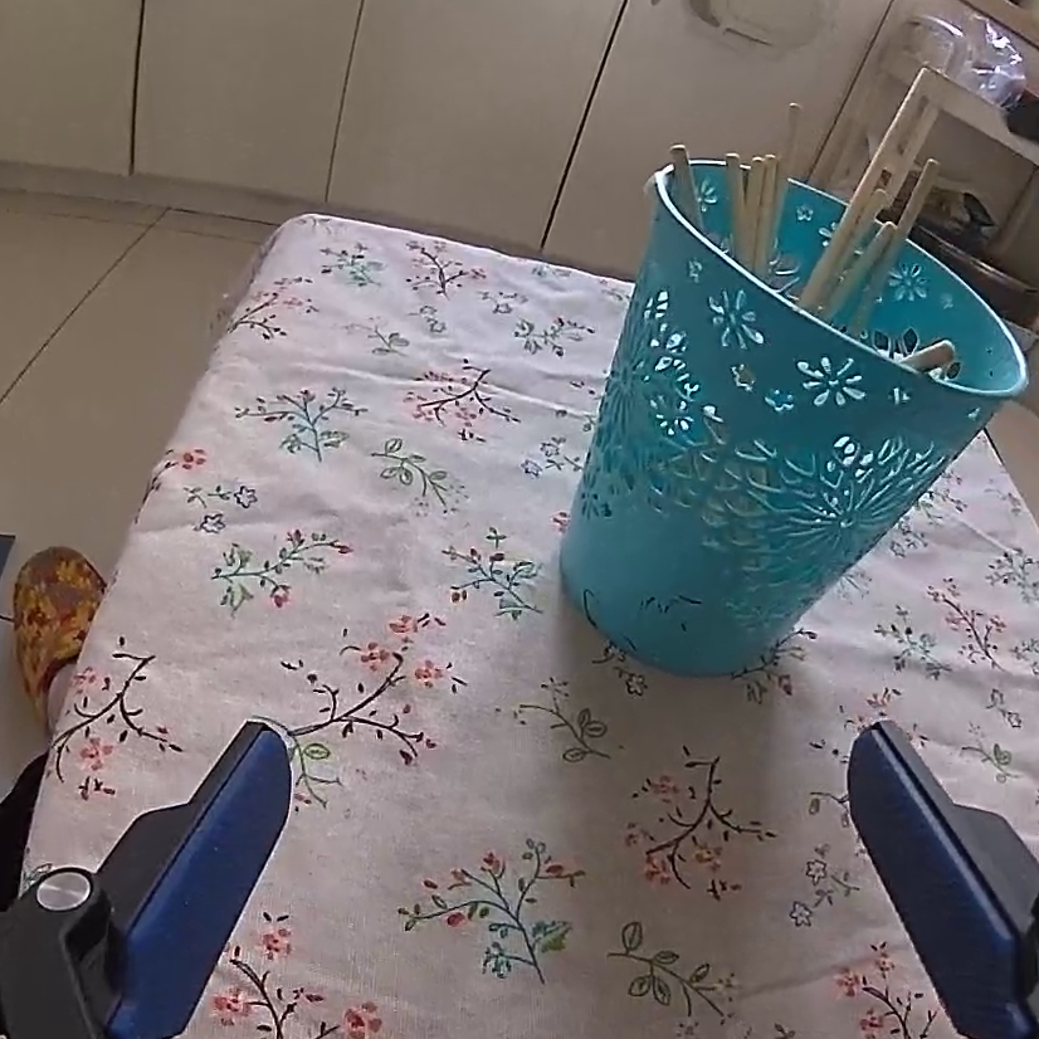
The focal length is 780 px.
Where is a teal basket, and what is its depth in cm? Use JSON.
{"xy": [777, 448], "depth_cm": 20.8}
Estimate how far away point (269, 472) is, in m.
0.299
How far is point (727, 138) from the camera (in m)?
1.076
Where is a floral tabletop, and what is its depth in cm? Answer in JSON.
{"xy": [443, 838], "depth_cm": 22.2}
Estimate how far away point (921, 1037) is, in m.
0.205
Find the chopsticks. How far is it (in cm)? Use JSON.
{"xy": [834, 263], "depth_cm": 26.7}
